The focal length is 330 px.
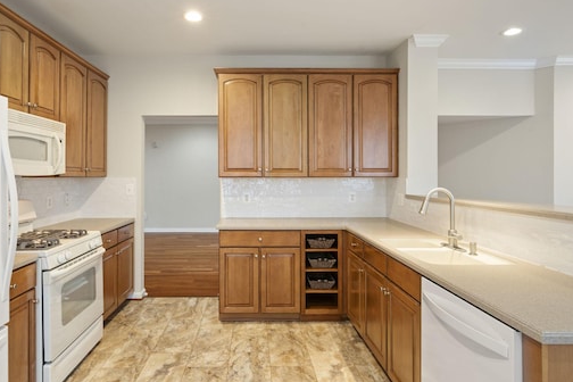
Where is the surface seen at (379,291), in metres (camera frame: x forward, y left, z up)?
(2.31, -0.60, -0.66)

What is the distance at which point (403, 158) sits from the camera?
3.27 m

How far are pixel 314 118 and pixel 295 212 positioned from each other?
103 centimetres

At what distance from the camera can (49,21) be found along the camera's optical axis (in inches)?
97.0

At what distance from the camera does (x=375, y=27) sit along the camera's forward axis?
2.83 meters

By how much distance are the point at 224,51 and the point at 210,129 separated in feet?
12.1

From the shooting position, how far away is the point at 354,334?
115 inches

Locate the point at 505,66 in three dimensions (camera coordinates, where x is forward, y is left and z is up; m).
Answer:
(3.88, -2.43, 1.41)

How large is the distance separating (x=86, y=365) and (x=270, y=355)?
1307 mm

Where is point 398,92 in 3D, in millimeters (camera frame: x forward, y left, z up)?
(3308, -1084, 975)

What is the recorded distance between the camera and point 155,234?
6638mm

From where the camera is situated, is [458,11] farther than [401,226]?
No

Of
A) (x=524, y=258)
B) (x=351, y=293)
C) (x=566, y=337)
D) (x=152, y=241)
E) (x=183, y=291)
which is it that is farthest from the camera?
(x=152, y=241)

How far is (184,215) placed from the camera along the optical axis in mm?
6889

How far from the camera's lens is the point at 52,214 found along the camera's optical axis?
2.92m

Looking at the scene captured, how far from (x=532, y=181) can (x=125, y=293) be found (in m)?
4.63

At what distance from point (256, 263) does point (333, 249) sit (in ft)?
2.34

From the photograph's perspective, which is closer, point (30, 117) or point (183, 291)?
point (30, 117)

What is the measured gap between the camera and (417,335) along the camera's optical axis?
1786mm

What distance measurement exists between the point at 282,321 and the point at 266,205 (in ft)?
3.81

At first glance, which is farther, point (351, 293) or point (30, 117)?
point (351, 293)

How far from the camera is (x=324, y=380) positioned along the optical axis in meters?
2.27

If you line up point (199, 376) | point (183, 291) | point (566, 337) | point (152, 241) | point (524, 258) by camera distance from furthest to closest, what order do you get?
point (152, 241) → point (183, 291) → point (199, 376) → point (524, 258) → point (566, 337)
